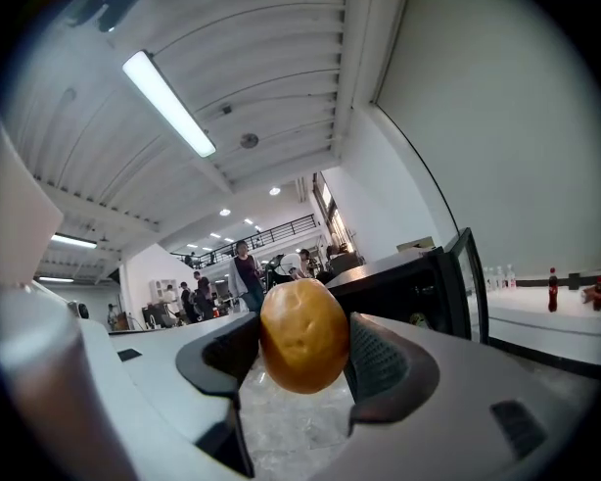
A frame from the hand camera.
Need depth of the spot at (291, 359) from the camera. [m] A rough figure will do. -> Maybe 0.09 meters.
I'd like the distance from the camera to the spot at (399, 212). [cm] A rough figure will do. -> That's 145 centimeters.
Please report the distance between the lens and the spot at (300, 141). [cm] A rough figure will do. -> Estimated at 217 centimeters.
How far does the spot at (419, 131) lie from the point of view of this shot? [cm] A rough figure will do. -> 99 centimeters or so.
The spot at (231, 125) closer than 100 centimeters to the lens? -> no
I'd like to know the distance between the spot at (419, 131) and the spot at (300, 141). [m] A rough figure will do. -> roughly 1.73 meters
